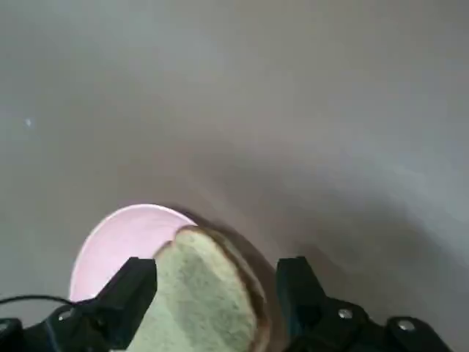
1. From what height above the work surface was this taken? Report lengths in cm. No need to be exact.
around 22 cm
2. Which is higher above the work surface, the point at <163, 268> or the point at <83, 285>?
the point at <163, 268>
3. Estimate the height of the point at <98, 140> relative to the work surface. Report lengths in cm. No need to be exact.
around 0 cm
